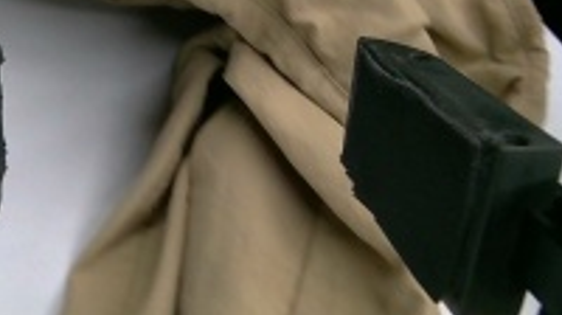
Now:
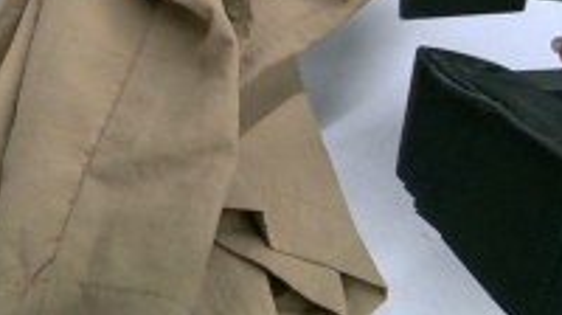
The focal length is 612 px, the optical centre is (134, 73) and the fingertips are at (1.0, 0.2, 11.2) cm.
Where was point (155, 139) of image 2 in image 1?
out of view
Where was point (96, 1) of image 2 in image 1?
[263, 206]
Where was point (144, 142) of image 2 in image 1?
out of view
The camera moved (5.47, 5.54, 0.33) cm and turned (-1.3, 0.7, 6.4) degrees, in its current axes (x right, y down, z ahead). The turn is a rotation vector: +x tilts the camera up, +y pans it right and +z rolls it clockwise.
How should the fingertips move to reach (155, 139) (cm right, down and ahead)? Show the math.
Same point in image 1: out of view, so can't triangulate
Depth by eye ≈ 16.2 cm
Right of the camera = (x - centre x) * depth / focal length = (155 - 134) * 16.2 / 612 = 0.6 cm
Down from the camera = (y - centre y) * depth / focal length = (139 - 73) * 16.2 / 612 = 1.7 cm
Offset = (right, down, depth) - fingertips = (0.6, 1.7, 16.2) - (1.0, 0.2, 11.2) = (-0.4, 1.5, 5.0) cm
Would closing now pinch that exact spot? no
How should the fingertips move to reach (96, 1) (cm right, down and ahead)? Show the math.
Same point in image 1: (263, 206)
Lens distortion: small
With the camera's turn undone = (263, 206) rotated by (1.3, -0.7, -6.4) degrees = (268, 177)
Shift in y = 177 - 1 = 176 px
Pixels from centre = 177 - 73 = 104 px
Depth = (focal length * move down - pixels from centre * move ahead) / shift = (612 * 5.54 - 104 * 0.33) / 176 = (3390.48 - 34.32) / 176 = 3356.16 / 176 = 19.1 cm
Right of the camera = (x - centre x) * depth / focal length = (96 - 134) * 19.1 / 612 = -1.2 cm
Down from the camera = (y - centre y) * depth / focal length = (1 - 73) * 19.1 / 612 = -2.2 cm
Offset = (right, down, depth) - fingertips = (-1.2, -2.2, 19.1) - (1.0, 0.2, 11.2) = (-2.2, -2.4, 7.9) cm
Would closing now pinch that exact spot? no
